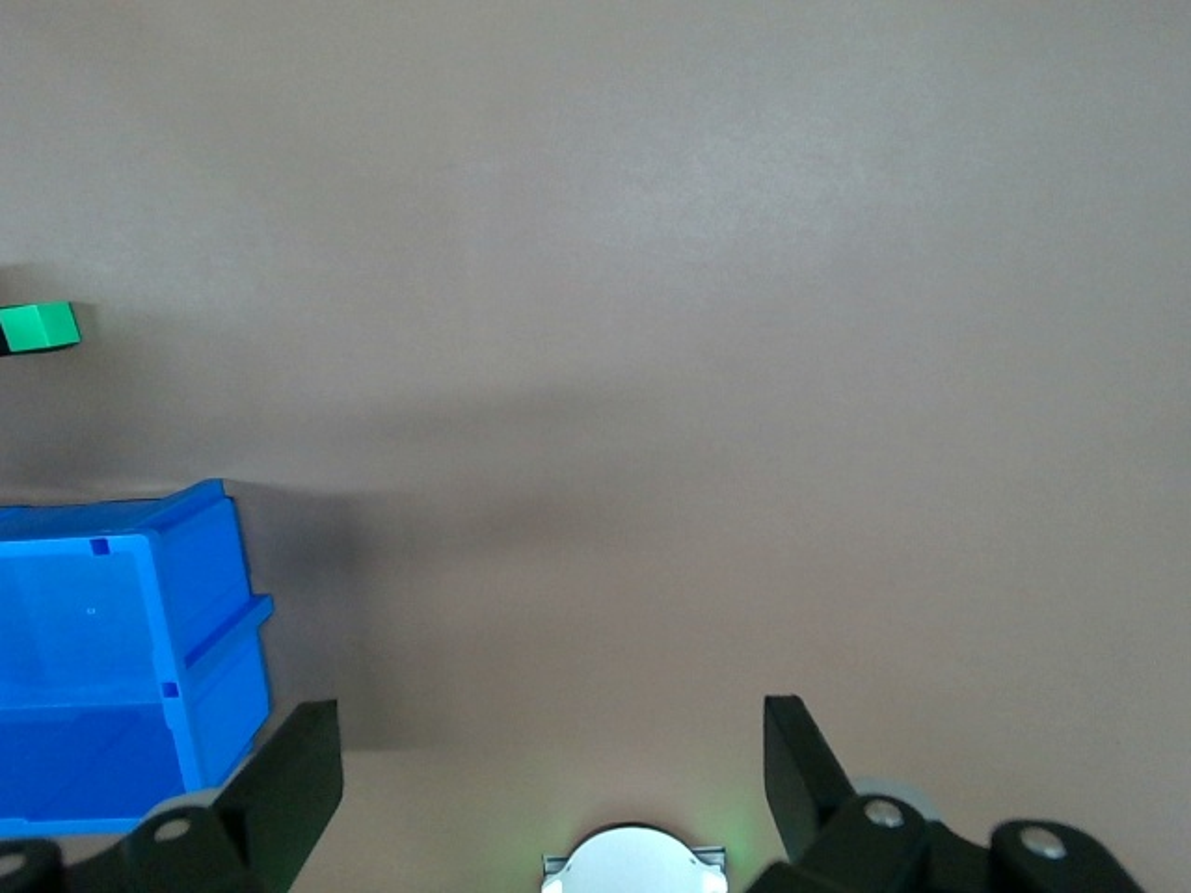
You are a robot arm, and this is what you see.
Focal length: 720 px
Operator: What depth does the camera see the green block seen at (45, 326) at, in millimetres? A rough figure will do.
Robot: 589
